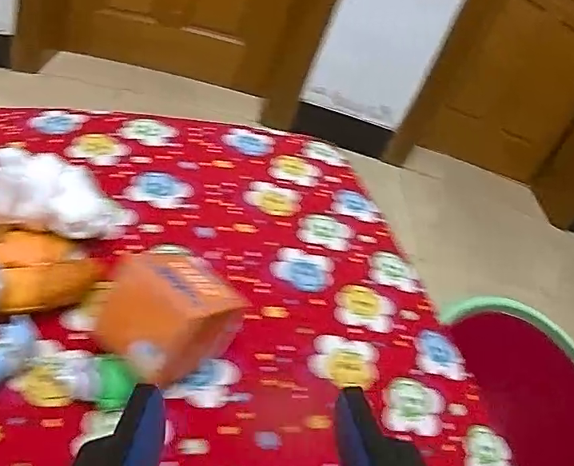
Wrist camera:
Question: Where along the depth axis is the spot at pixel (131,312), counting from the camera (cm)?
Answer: 20.1 cm

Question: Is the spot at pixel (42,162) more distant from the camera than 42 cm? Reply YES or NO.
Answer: NO

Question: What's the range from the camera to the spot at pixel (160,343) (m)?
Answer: 0.196 m

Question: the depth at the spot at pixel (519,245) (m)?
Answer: 1.681 m

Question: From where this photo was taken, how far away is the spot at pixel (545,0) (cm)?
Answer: 152.8 cm

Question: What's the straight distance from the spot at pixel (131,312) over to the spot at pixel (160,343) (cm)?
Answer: 1.9 cm

